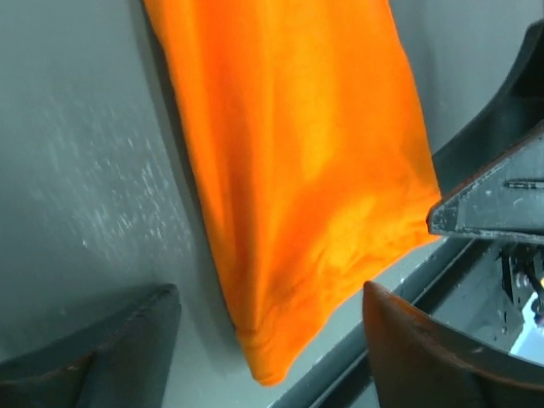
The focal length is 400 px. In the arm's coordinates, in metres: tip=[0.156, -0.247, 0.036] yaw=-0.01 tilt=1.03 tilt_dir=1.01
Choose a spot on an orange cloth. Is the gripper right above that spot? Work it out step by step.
Orange cloth: at (295, 85)
Spot straight below the gripper: (250, 289)
Offset right in the picture ≈ 0.023 m
Offset up in the picture ≈ 0.082 m
Picture right, in the arm's axes = (cos(yaw), sin(yaw)) = (cos(-0.01), sin(-0.01)) = (1.000, -0.010)
Picture up, in the arm's axes = (-sin(yaw), cos(yaw)) = (0.010, 1.000)
Move = offset right · picture right + offset up · picture up = 0.023 · (1.000, -0.010) + 0.082 · (0.010, 1.000) = (0.024, 0.082) m
Goal = tip + move = (0.156, -0.247) + (0.024, 0.082) = (0.180, -0.165) m
Distance to move = √(0.024² + 0.082²) = 0.085 m
Lined up (within 0.02 m)? 0.085 ≥ 0.02, so no
